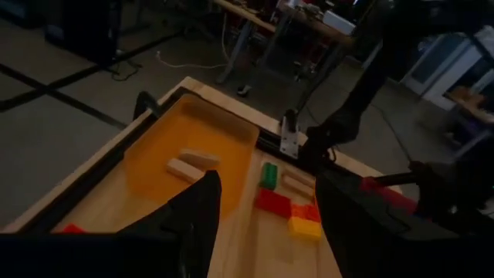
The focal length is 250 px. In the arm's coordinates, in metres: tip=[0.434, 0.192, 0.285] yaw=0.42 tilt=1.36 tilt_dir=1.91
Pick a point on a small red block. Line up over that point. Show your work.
Small red block: pixel (273, 203)
Where the gripper would land: below the picture
Offset right in the picture ≈ 0.140 m
Offset up in the picture ≈ 0.259 m
Picture right, in the arm's axes = (cos(yaw), sin(yaw)) = (cos(0.42), sin(0.42)) = (0.913, 0.408)
Picture up, in the arm's axes = (-sin(yaw), cos(yaw)) = (-0.408, 0.913)
Move = offset right × picture right + offset up × picture up = 0.140 × (0.913, 0.408) + 0.259 × (-0.408, 0.913) = (0.022, 0.294) m
New position = tip + move = (0.434, 0.192) + (0.022, 0.294) = (0.456, 0.486) m
Distance to move = √(0.022² + 0.294²) = 0.295 m
Lined up before the move (within 0.02 m)? 0.295 ≥ 0.02, so no
